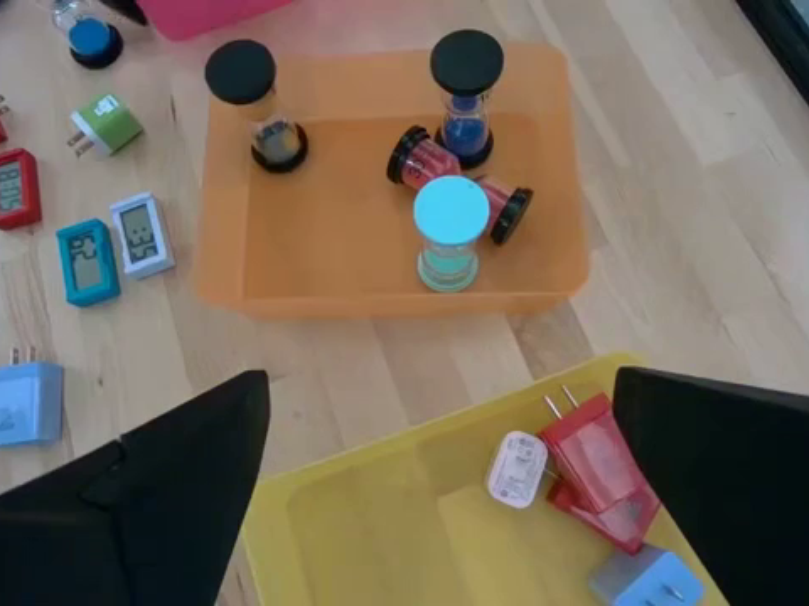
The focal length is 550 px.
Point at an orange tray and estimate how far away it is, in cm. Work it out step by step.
Location: (307, 236)
Edges: (386, 54), (392, 313)
Size in pixels = √((392 - 386)² + (313 - 54)²) = 259 px
True size ≈ 18.9 cm
Depth = focal length × true size / size in pixels = 550 × 18.9 / 259 = 40.1 cm
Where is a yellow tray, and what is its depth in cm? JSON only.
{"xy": [378, 529], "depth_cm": 36.2}
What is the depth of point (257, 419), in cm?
10.2
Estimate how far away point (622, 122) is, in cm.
43.6
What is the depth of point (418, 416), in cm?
38.4
